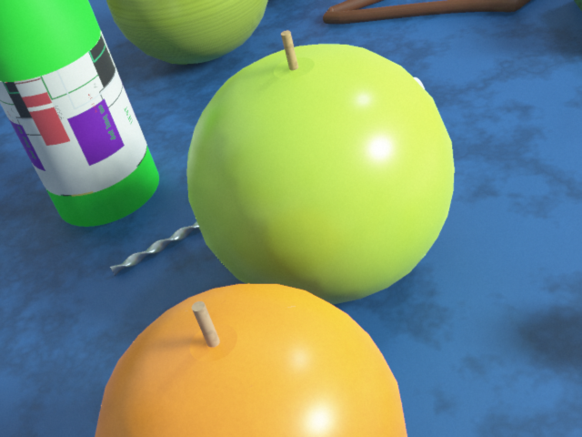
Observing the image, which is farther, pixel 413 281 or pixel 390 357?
pixel 413 281

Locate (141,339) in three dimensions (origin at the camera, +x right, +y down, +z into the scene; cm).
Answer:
(-3.1, 2.5, 15.9)

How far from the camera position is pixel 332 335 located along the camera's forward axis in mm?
151

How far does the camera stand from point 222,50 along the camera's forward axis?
1.168 feet

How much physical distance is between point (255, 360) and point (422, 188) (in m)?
0.07

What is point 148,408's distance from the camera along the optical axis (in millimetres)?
142

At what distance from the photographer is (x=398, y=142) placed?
0.628 ft

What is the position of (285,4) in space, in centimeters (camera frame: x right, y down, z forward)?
(-0.3, -11.4, 40.8)

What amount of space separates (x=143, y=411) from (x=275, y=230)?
0.06 m

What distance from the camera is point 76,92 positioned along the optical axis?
259 mm

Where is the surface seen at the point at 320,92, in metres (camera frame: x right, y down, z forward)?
(0.007, -0.032, 0.193)

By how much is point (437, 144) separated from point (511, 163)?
0.07 m

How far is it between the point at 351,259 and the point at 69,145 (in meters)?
0.12

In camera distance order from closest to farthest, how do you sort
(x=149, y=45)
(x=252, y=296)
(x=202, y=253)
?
(x=252, y=296) < (x=202, y=253) < (x=149, y=45)

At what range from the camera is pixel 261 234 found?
194 millimetres

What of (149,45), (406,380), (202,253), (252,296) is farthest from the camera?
(149,45)

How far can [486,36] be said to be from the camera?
33.6 centimetres

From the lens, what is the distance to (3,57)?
0.809 feet

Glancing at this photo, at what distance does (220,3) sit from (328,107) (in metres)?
0.16

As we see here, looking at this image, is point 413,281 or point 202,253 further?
point 202,253

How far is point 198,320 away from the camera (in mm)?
141

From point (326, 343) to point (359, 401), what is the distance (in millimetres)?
13
